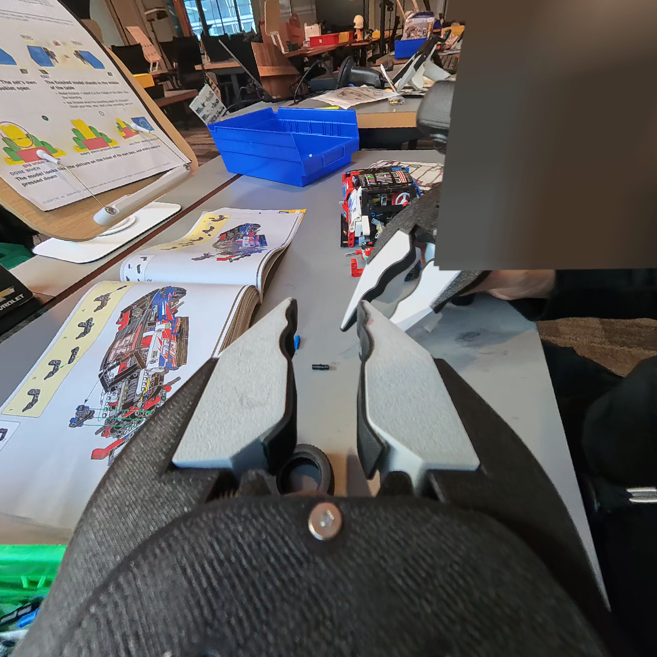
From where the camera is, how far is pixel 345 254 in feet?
1.24

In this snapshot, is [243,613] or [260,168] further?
[260,168]

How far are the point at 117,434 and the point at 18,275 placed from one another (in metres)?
0.43

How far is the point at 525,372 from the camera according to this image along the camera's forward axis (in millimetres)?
243

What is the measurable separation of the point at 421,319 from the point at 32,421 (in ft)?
1.10

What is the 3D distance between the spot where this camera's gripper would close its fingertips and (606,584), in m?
0.23

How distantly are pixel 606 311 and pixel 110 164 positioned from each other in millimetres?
658

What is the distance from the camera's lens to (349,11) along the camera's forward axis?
481.1cm

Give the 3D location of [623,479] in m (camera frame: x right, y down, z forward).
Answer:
(0.185, 0.095, 0.173)

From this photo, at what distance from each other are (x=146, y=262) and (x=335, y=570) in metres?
0.41

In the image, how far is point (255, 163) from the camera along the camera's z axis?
637 mm

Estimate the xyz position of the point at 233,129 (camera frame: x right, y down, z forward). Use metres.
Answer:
(-0.207, -0.433, 0.600)

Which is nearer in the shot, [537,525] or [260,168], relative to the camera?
[537,525]

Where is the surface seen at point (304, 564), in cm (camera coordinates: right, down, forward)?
(-0.4, 3.8, 4.5)

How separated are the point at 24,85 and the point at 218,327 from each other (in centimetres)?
43.8

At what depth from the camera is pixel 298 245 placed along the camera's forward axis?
43.0 centimetres

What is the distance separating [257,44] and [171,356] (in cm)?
117.7

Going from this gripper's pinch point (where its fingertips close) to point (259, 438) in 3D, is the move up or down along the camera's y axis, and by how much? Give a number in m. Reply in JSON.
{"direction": "down", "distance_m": 0.042}

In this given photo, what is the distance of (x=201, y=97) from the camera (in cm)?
277.1

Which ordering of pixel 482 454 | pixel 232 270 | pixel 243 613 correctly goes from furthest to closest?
pixel 232 270 → pixel 482 454 → pixel 243 613

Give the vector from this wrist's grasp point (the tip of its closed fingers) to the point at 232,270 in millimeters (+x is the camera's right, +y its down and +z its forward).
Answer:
(-117, -56, 186)

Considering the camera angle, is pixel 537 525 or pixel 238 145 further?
pixel 238 145

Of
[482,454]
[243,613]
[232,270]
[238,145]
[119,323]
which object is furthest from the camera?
[238,145]

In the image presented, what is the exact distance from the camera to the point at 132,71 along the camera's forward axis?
3165 mm

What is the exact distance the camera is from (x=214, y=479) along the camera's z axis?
2.35 inches

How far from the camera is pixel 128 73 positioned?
48.8 cm

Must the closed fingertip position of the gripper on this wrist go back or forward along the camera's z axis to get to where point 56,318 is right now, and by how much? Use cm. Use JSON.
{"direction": "forward", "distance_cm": 19.8}
